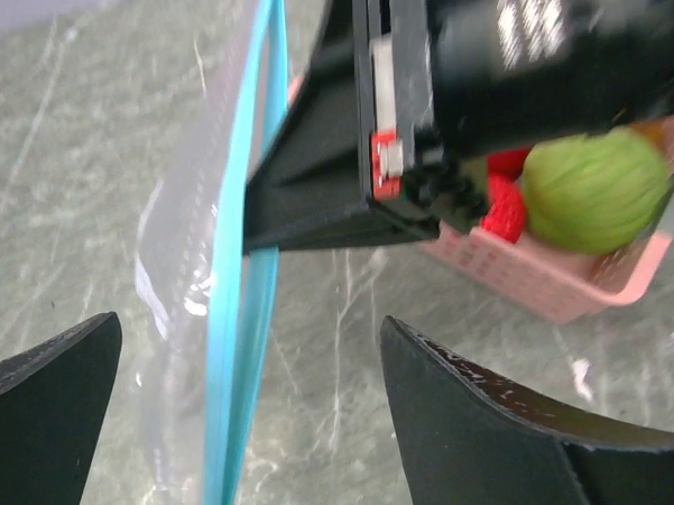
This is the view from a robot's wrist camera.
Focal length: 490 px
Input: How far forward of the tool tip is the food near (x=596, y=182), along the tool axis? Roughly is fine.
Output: 7 in
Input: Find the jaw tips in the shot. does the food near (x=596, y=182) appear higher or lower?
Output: higher
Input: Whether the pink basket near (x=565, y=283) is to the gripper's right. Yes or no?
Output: yes
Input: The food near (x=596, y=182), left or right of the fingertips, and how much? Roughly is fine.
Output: right 9 in
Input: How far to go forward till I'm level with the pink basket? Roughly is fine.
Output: 5 in
